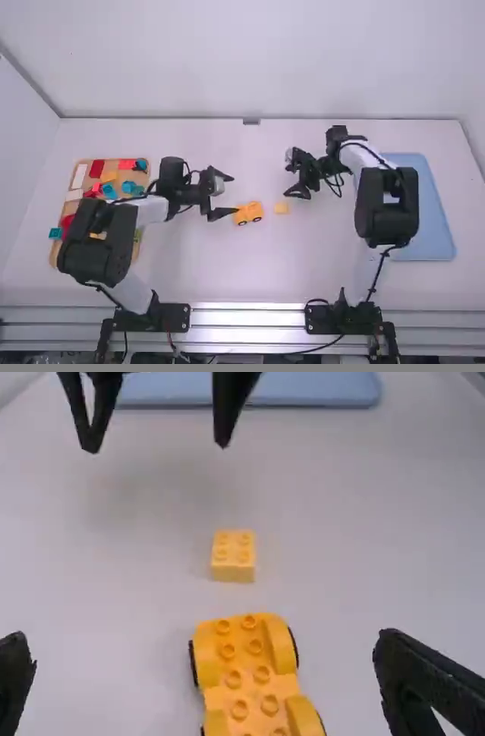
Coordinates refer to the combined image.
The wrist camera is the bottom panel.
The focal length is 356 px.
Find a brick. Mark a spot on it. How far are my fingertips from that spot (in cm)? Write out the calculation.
Where the fingertips would meet: at (203, 650), depth ≈ 9.5 cm
Brick: at (232, 556), depth ≈ 26.0 cm
Forward = object depth - fingertip depth = 26.0 - 9.5 = 16.5 cm
Right of the fingertips ≈ 2.2 cm
Down from the fingertips ≈ -0.9 cm
Total distance = √(forward² + right² + down²) = √(16.5² + 2.2² + (-0.9)²) = 16.7 cm
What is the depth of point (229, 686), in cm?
18.8
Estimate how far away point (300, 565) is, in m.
0.273
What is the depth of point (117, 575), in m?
0.277
